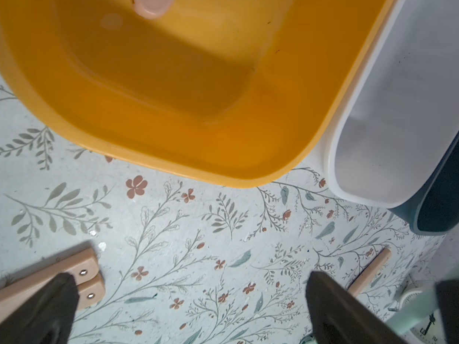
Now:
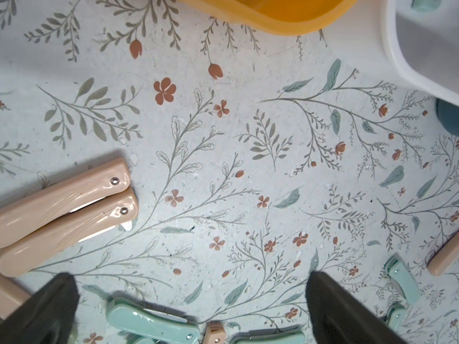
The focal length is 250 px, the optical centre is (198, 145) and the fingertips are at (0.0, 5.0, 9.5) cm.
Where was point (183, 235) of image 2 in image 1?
[146, 302]
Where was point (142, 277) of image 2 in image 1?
[105, 343]
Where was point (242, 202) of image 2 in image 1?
[201, 267]
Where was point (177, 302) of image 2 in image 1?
out of view
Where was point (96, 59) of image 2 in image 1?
[69, 166]
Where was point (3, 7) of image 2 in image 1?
out of view
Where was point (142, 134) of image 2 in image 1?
[112, 225]
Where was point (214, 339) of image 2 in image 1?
out of view
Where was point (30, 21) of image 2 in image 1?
[0, 138]
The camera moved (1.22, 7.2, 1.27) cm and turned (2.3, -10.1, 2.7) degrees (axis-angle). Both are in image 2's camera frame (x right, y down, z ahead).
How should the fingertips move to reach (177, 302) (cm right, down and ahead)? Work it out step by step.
Same point in image 1: out of view, so can't triangulate
Depth by eye ≈ 23.4 cm
Right of the camera ≈ -1.9 cm
Down from the camera ≈ 13.9 cm
Offset = (right, down, depth) − fingertips = (-1.9, 13.9, 23.4) − (0.0, 5.0, 9.5) = (-1.9, 8.9, 13.9) cm
Is that point where the fingertips would close? no
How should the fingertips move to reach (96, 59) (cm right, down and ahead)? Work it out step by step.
Same point in image 1: (69, 166)
Lens distortion: small
With the camera's turn undone = (69, 166) rotated by (-2.3, 10.1, -2.7) degrees = (121, 179)
Parallax in y = 179 − 59 = 120 px
Pixels from centre = 179 − 145 = 34 px
Depth = (focal length × move down − pixels from centre × move ahead) / parallax = (250 × 7.2 − 34 × 1.27) / 120 = (1800 − 43.18) / 120 = 1756.82 / 120 = 14.6 cm
Right of the camera ≈ -6.0 cm
Down from the camera ≈ -4.7 cm
Offset = (right, down, depth) − fingertips = (-6.0, -4.7, 14.6) − (0.0, 5.0, 9.5) = (-6.0, -9.7, 5.1) cm
Is that point where the fingertips would close? no
